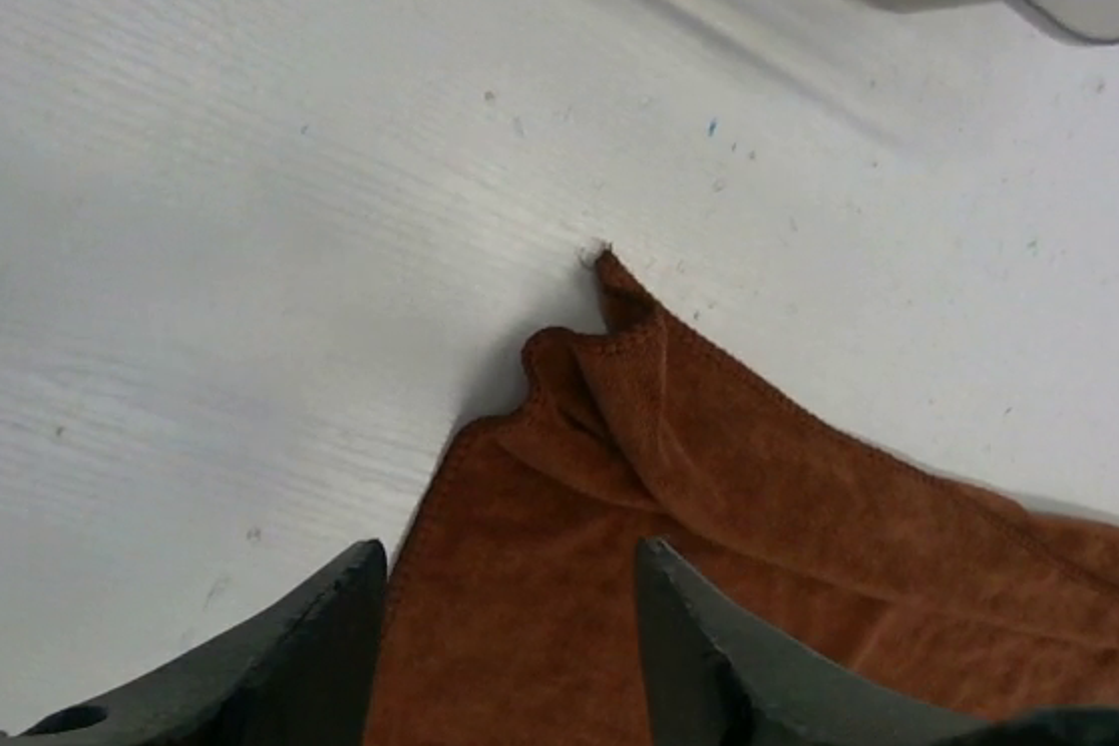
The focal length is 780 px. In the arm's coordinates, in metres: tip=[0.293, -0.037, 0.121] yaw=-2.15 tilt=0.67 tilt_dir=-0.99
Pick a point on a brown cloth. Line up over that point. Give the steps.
Brown cloth: pixel (985, 606)
Going straight down, the gripper lands at: (417, 419)
Gap right in the image ≈ 0.252 m
Gap up in the image ≈ -0.103 m
Image right, in the arm's axes = (cos(yaw), sin(yaw)) = (cos(-2.15), sin(-2.15)) = (-0.547, -0.837)
Image up, in the arm's axes = (-sin(yaw), cos(yaw)) = (0.837, -0.547)
Move = gap right * image right + gap up * image up = 0.252 * (-0.547, -0.837) + (-0.103) * (0.837, -0.547) = (-0.224, -0.155) m
Target = tip + move = (0.293, -0.037) + (-0.224, -0.155) = (0.069, -0.192) m
Distance to move = sqrt((-0.224)^2 + (-0.155)^2) = 0.272 m
Lined up already (within 0.02 m)? 0.272 >= 0.02, so no
